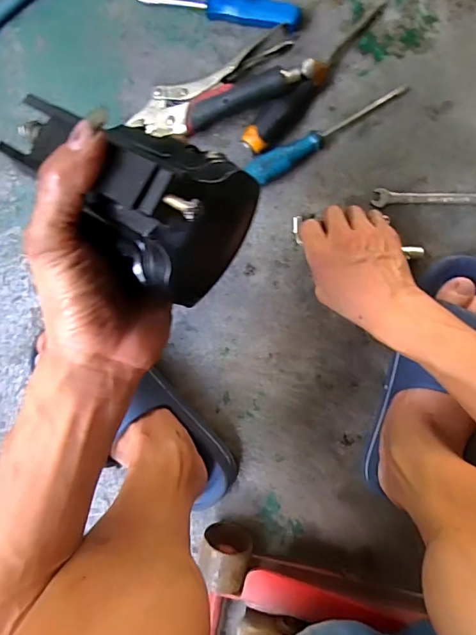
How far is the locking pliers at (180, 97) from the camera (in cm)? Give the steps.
Edges: (154, 134), (281, 25)
Physical span across the line of sight ~ 17.7 cm
Apparent span = sqrt((281 - 154)**2 + (134 - 25)**2) = 167 px
Focal length ~ 430 px
Depth = focal length * physical span / apparent span = 430 * 17.7 / 167 = 45.6 cm
